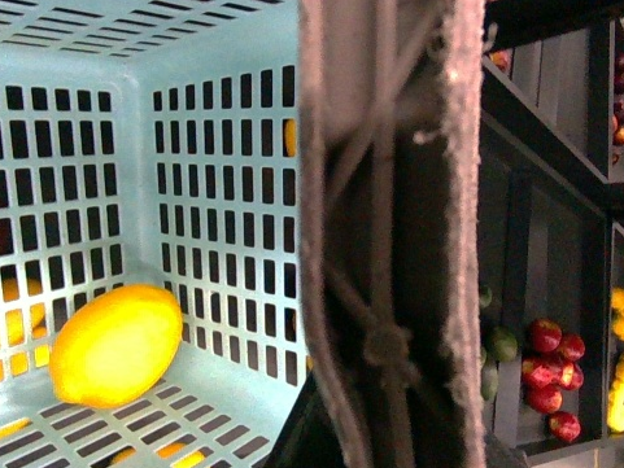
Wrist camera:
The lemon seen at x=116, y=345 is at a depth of 30cm.
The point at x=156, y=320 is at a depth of 31cm.
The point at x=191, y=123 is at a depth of 31cm.
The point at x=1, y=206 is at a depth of 28cm.
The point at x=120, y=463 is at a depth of 26cm.
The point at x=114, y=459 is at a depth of 26cm.
